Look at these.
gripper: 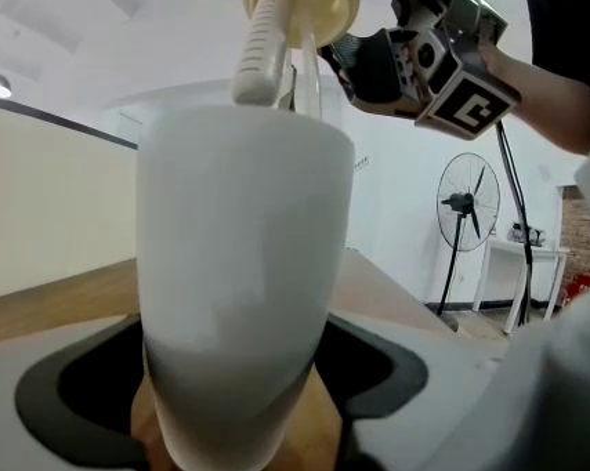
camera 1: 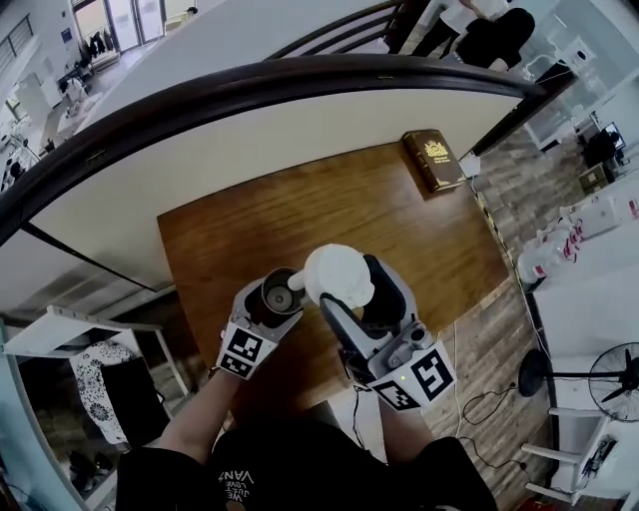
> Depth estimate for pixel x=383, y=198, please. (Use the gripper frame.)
From where the picture was taken, pixel x=383, y=198 is about 2053 mm away.
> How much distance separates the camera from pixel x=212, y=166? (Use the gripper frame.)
Measured from the camera, pixel x=212, y=166 is 54 mm away.
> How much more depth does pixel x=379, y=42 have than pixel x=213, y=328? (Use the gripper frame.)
The depth gap between pixel x=213, y=328 and the farther pixel x=379, y=42 is 89 mm.
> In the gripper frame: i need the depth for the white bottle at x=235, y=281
Relative to the camera, the white bottle at x=235, y=281 sits at a depth of 64 mm.
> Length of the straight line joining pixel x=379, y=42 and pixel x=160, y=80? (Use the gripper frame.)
Pixel x=379, y=42 and pixel x=160, y=80 are 2801 mm apart.
